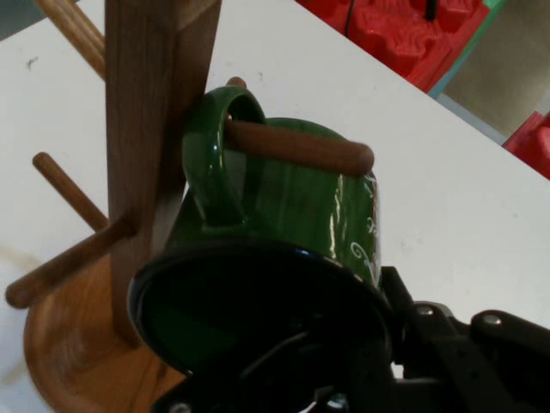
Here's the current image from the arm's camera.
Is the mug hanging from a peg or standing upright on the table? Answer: Hanging from a peg
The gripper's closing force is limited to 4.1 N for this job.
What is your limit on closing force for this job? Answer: 4.1 N
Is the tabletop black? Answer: No, the tabletop is white.
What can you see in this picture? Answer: A green mug hangs by its handle from a wooden peg stand on a white table, with the black gripper close to it and some red objects in the background.
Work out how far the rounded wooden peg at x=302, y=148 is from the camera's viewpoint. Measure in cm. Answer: Roughly 14.1 centimeters
